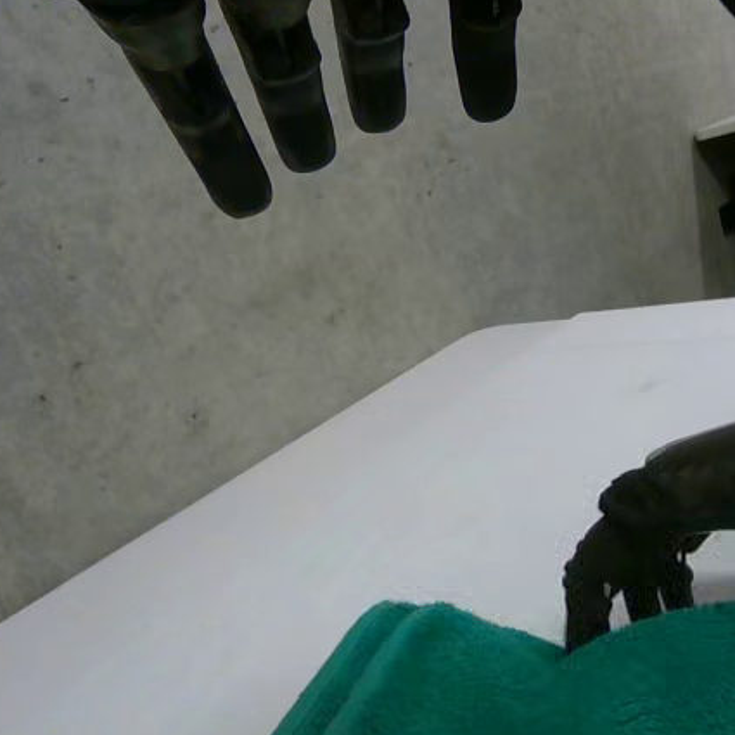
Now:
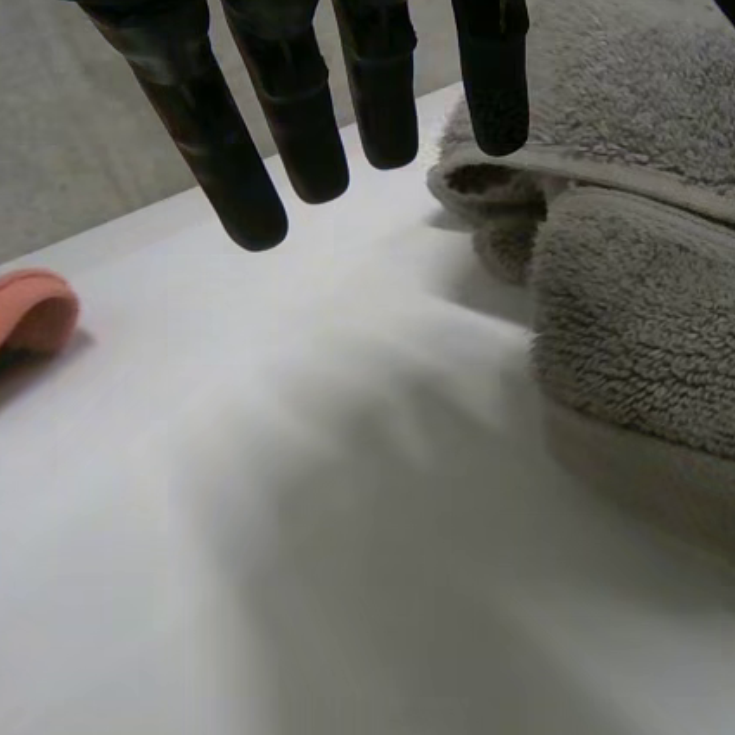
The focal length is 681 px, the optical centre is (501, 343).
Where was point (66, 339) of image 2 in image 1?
out of view
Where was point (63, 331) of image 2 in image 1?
out of view
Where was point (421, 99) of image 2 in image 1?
[301, 441]
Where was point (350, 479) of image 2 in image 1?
out of view
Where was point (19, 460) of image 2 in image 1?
out of view
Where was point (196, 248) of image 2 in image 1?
[102, 713]
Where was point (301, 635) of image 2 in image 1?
out of view
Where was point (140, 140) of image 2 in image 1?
[3, 547]
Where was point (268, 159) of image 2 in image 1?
[149, 536]
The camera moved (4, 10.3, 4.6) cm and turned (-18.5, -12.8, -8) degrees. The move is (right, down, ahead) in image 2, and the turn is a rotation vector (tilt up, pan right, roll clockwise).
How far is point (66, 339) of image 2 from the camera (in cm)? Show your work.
Match in image 1: out of view, so can't triangulate
Depth by eye ~ 31.5 cm
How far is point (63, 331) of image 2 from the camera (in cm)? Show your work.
Match in image 1: out of view, so can't triangulate
Depth by eye ~ 30.7 cm
